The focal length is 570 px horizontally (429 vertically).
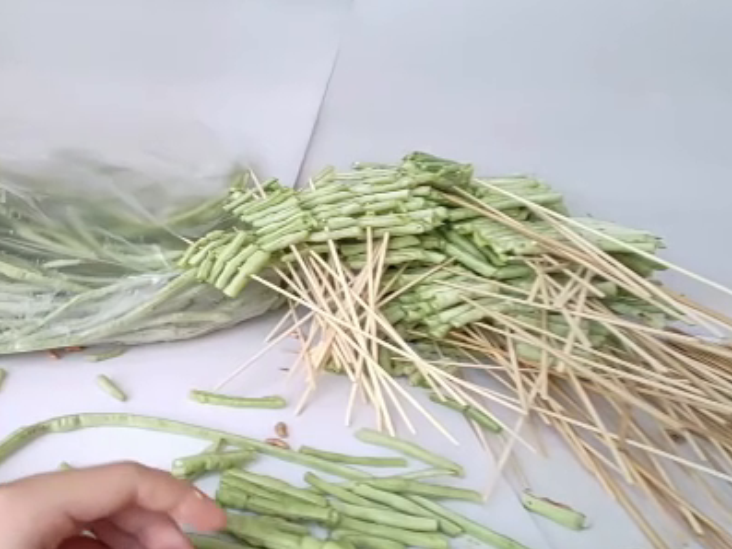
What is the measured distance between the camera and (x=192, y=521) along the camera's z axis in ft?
0.58

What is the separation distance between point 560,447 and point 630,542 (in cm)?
7.5

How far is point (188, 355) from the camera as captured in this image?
15.70 inches

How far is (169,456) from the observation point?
0.29 metres

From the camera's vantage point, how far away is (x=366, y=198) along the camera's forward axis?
0.44 metres

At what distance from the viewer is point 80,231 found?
0.40 metres

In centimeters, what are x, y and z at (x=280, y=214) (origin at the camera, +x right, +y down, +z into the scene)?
(-5.6, -5.5, 41.1)

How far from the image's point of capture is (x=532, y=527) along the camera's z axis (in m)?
0.34

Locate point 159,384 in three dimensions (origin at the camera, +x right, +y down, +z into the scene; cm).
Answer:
(-12.2, 9.5, 35.2)

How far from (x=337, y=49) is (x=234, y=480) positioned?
43.3 centimetres

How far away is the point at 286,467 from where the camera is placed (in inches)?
12.22

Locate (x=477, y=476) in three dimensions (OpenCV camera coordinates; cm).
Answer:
(5.1, 14.1, 36.0)

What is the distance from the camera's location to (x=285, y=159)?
0.52 meters

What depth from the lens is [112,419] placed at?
0.30m
